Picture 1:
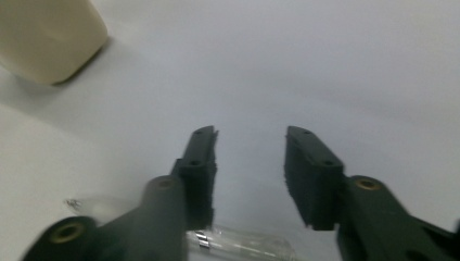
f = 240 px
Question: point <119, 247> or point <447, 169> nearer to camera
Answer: Point <119, 247>

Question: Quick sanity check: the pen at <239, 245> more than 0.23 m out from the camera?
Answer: Nope

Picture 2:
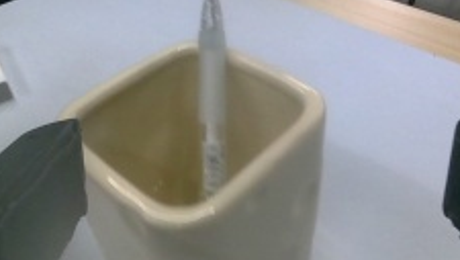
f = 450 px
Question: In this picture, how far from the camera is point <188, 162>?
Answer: Roughly 0.231 m

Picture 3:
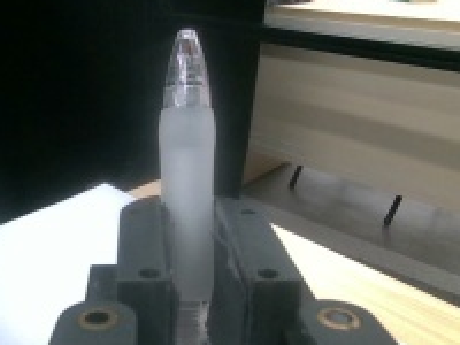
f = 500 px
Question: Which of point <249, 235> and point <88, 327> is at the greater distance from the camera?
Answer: Point <249, 235>

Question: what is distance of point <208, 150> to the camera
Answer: Roughly 0.091 m

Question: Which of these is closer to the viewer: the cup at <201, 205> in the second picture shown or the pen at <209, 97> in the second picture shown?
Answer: The cup

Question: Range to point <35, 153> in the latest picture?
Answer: Roughly 0.862 m

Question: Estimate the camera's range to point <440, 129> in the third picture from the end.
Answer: Roughly 0.153 m

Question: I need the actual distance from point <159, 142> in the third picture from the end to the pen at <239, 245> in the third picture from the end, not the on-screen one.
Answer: Roughly 0.086 m

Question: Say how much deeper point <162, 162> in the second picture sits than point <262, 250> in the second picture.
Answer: Roughly 0.058 m

